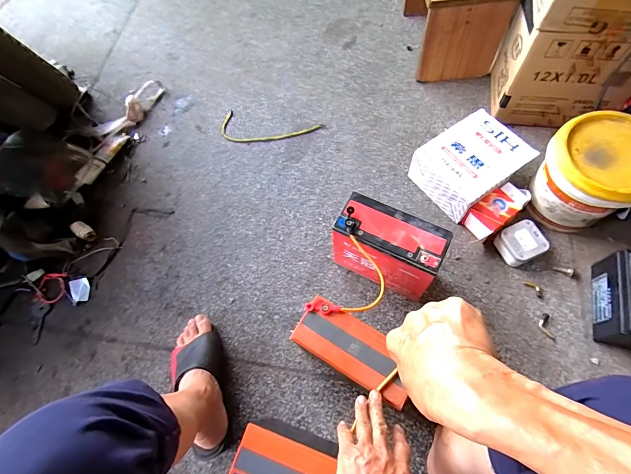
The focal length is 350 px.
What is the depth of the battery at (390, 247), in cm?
63.8
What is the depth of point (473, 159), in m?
0.692
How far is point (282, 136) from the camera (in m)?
0.877
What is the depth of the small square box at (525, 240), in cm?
68.6
